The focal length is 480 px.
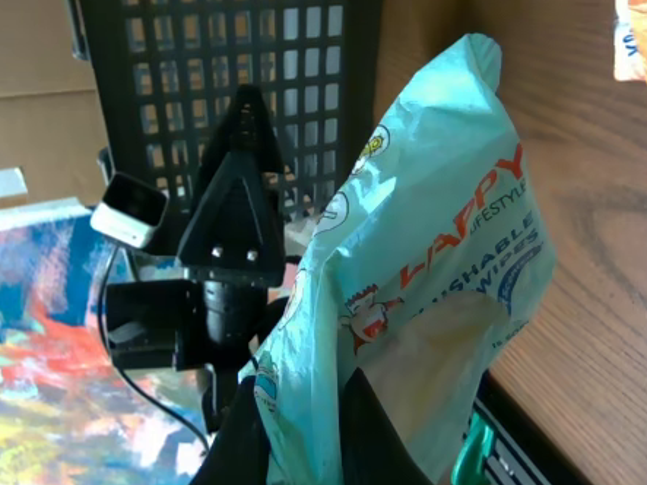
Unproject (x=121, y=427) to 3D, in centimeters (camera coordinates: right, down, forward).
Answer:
(-48.8, 44.7, 111.4)

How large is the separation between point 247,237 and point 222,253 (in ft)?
0.059

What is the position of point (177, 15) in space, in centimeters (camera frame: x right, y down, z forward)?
(-11.9, -18.5, 37.5)

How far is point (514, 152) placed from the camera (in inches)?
4.21

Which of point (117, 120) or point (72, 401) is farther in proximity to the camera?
point (72, 401)

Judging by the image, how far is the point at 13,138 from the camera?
73.0cm

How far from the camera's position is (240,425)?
70mm

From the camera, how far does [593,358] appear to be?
0.286m

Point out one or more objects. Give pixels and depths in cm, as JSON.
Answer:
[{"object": "teal pouch", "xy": [434, 253], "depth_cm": 10.1}]

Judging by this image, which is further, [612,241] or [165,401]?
[165,401]

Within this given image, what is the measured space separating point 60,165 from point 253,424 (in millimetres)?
849

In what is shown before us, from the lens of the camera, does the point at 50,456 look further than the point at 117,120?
Yes

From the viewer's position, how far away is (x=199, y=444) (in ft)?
4.045

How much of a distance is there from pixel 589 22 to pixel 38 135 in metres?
0.782

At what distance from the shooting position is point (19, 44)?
673 millimetres

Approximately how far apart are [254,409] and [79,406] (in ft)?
3.818

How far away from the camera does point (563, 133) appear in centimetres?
28.1

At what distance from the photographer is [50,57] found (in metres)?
0.697
